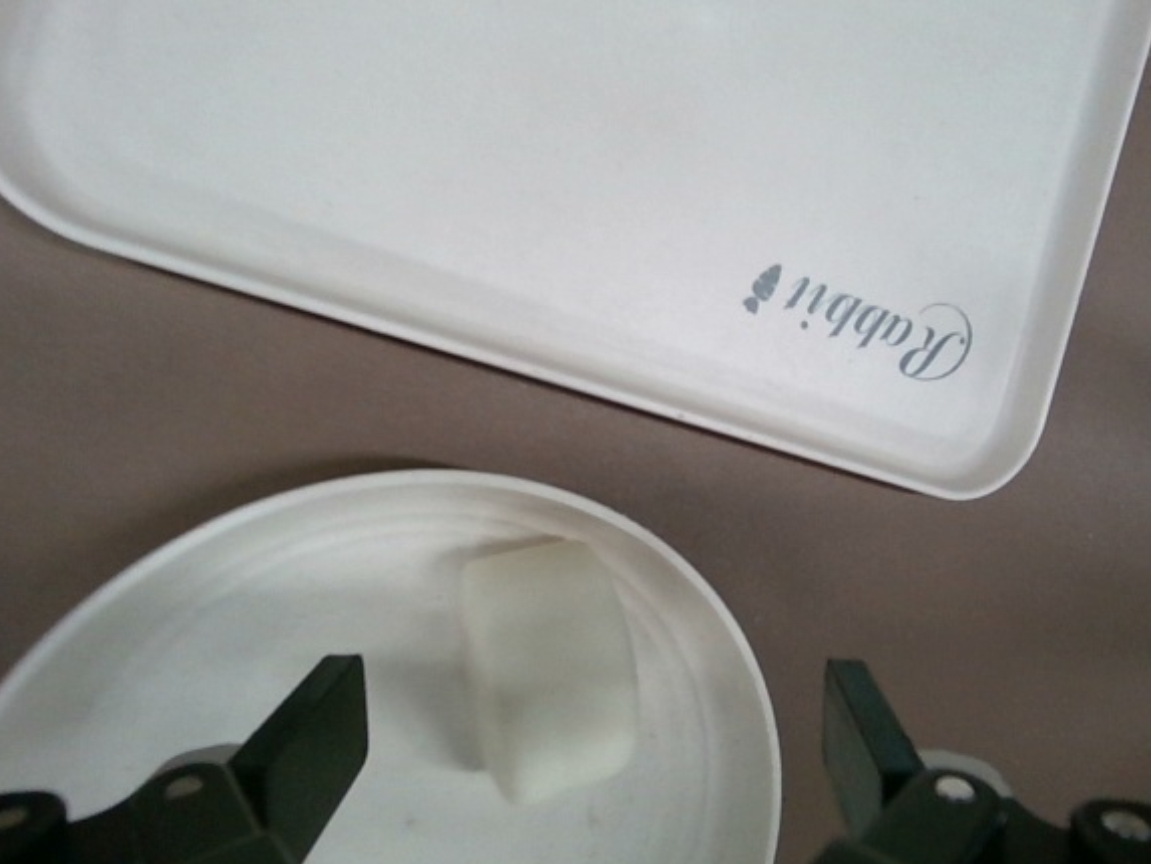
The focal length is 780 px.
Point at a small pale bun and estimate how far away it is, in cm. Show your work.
Location: (547, 696)
Edge pixels: (530, 540), (570, 788)
Apparent size = sqrt((570 - 530)**2 + (788 - 540)**2) = 251 px
True size ~ 6.0 cm
Distance = focal length * true size / apparent size = 780 * 6.0 / 251 = 18.6 cm
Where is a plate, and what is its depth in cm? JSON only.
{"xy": [215, 684], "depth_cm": 18.7}
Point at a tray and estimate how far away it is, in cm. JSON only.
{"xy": [499, 161], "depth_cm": 19.9}
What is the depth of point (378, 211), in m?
0.190
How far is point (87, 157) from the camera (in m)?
0.167
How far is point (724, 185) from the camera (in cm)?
22.3
